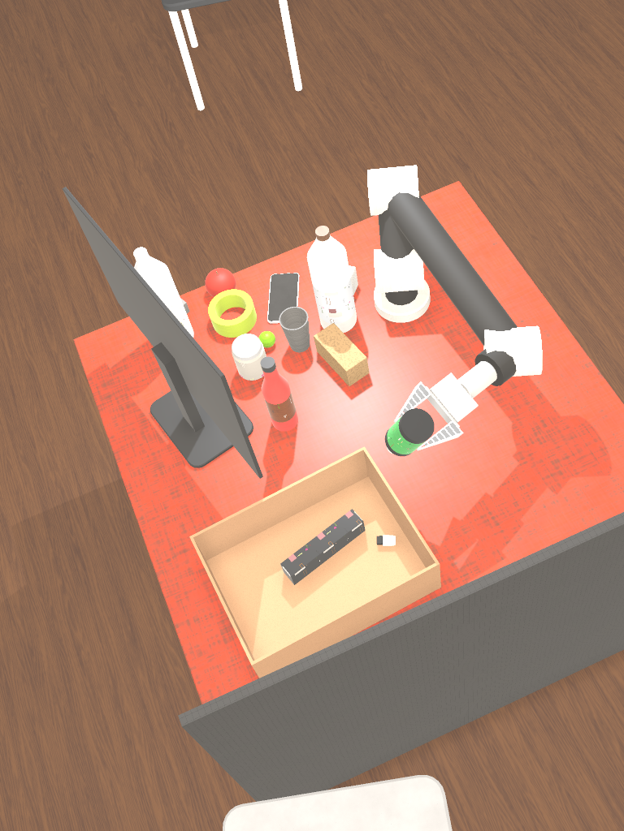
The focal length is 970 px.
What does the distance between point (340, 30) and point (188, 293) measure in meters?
1.900

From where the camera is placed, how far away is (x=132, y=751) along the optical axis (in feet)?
8.055

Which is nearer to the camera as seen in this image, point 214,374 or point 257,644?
point 214,374

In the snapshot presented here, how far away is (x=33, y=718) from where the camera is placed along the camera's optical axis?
2.536 m

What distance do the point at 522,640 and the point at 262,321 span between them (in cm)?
95.6

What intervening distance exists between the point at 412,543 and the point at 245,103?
228.3 centimetres

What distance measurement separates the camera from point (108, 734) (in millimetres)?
2487

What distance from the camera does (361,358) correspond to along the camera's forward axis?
7.158 feet

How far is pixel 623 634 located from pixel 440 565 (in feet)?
2.030

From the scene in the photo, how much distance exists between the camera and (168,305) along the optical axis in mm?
2208

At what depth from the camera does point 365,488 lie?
2077mm

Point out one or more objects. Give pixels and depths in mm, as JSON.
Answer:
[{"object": "cup", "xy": [296, 328], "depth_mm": 2290}]

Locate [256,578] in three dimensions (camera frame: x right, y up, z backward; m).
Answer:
(-0.115, -0.336, -2.003)

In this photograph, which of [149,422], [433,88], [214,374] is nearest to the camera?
[214,374]

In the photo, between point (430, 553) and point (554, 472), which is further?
point (554, 472)

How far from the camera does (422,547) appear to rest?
188.8 cm

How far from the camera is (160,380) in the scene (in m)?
2.306

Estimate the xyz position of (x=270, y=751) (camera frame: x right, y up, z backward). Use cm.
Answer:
(-8.2, -66.4, -191.3)
